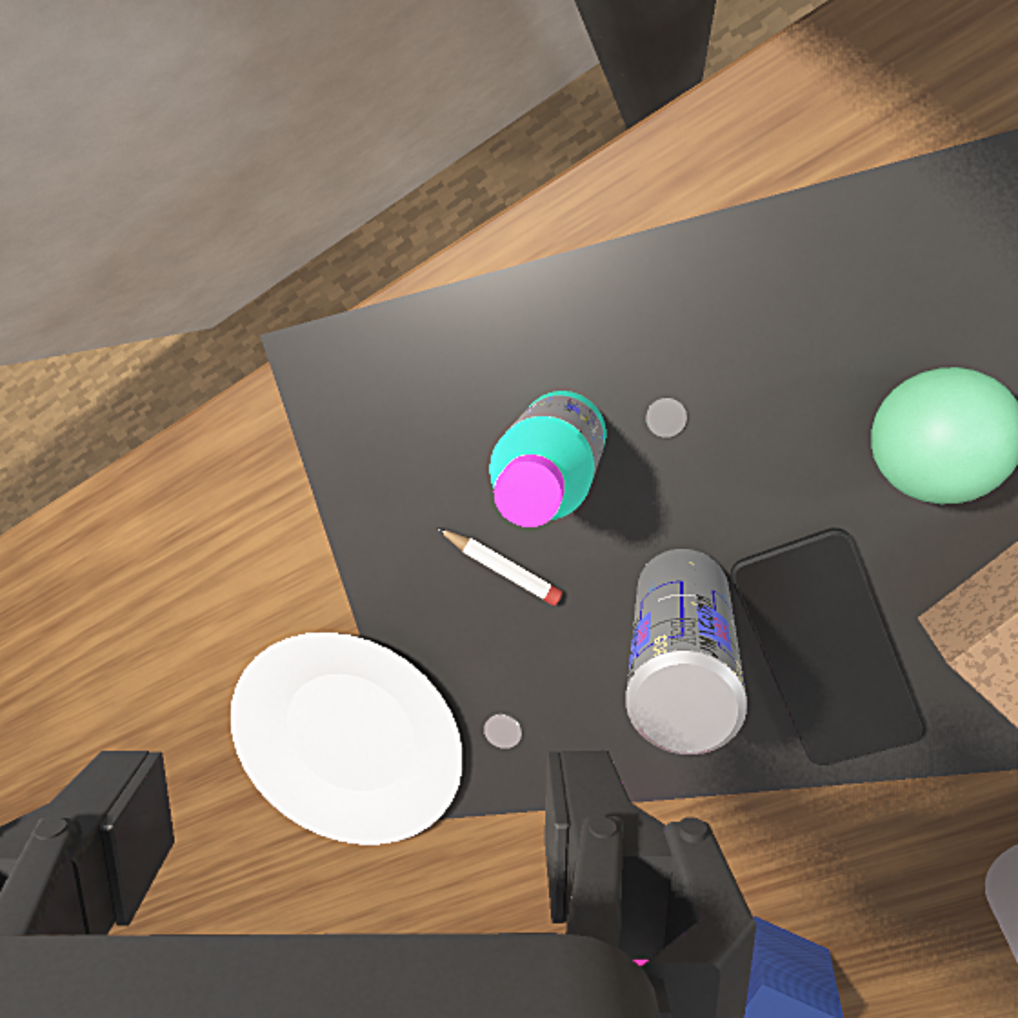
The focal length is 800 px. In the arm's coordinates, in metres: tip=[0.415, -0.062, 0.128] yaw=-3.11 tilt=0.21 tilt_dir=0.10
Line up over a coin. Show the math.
Coin: pixel (666, 417)
Going straight down, the gripper lands at: (529, 496)
Gap right in the image: about 0.056 m
Gap up in the image: about 0.014 m
Image right, in the arm's axes = (cos(yaw), sin(yaw)) = (cos(-3.11), sin(-3.11)) = (-1.000, -0.032)
Image up, in the arm's axes = (-sin(yaw), cos(yaw)) = (0.032, -1.000)
Move = gap right * image right + gap up * image up = 0.056 * (-1.000, -0.032) + 0.014 * (0.032, -1.000) = (-0.056, -0.016) m
Target = tip + move = (0.415, -0.062) + (-0.056, -0.016) = (0.359, -0.078) m
Length of the move = sqrt((-0.056)^2 + (-0.016)^2) = 0.058 m
Lined up before moving (within 0.02 m)? 0.058 >= 0.02, so no
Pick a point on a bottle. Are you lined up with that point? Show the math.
Bottle: pixel (548, 459)
Going straight down, the gripper lands at: (529, 496)
Gap right in the image: about 0.005 m
Gap up in the image: about 0.014 m
Image right, in the arm's axes = (cos(yaw), sin(yaw)) = (cos(-3.11), sin(-3.11)) = (-1.000, -0.032)
Image up, in the arm's axes = (-sin(yaw), cos(yaw)) = (0.032, -1.000)
Move = gap right * image right + gap up * image up = 0.005 * (-1.000, -0.032) + 0.014 * (0.032, -1.000) = (-0.005, -0.014) m
Target = tip + move = (0.415, -0.062) + (-0.005, -0.014) = (0.410, -0.076) m
Length of the move = sqrt((-0.005)^2 + (-0.014)^2) = 0.015 m
Lined up (within 0.02 m)? 0.015 < 0.02, so yes
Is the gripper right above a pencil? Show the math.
Pencil: pixel (504, 568)
Going straight down, the gripper lands at: (529, 496)
Gap right in the image: about -0.033 m
Gap up in the image: about -0.083 m
Image right, in the arm's axes = (cos(yaw), sin(yaw)) = (cos(-3.11), sin(-3.11)) = (-1.000, -0.032)
Image up, in the arm's axes = (-sin(yaw), cos(yaw)) = (0.032, -1.000)
Move = gap right * image right + gap up * image up = -0.033 * (-1.000, -0.032) + (-0.083) * (0.032, -1.000) = (0.030, 0.084) m
Target = tip + move = (0.415, -0.062) + (0.030, 0.084) = (0.445, 0.022) m
Length of the move = sqrt(0.030^2 + 0.084^2) = 0.089 m
Lined up (within 0.02 m)? 0.089 >= 0.02, so no
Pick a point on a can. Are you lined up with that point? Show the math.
Can: pixel (684, 657)
Going straight down, the gripper lands at: (529, 496)
Gap right in the image: about 0.072 m
Gap up in the image: about -0.065 m
Image right, in the arm's axes = (cos(yaw), sin(yaw)) = (cos(-3.11), sin(-3.11)) = (-1.000, -0.032)
Image up, in the arm's axes = (-sin(yaw), cos(yaw)) = (0.032, -1.000)
Move = gap right * image right + gap up * image up = 0.072 * (-1.000, -0.032) + (-0.065) * (0.032, -1.000) = (-0.074, 0.063) m
Target = tip + move = (0.415, -0.062) + (-0.074, 0.063) = (0.341, 0.001) m
Length of the move = sqrt((-0.074)^2 + 0.063^2) = 0.097 m
Lined up (within 0.02 m)? 0.097 >= 0.02, so no
